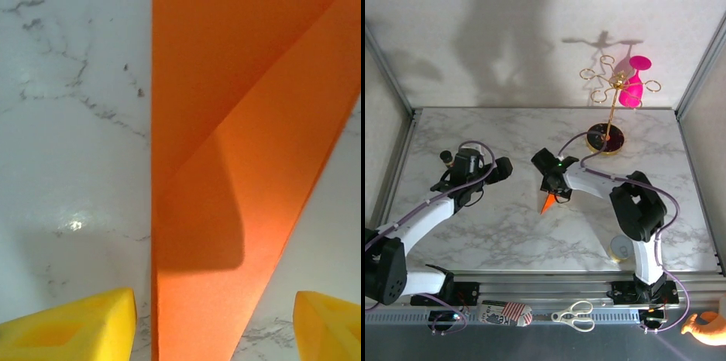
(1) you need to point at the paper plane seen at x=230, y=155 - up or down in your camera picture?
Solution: up
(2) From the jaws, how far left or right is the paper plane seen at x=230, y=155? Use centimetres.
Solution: right 0.5 cm
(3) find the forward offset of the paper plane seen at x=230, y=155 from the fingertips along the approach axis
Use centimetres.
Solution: 3.2 cm
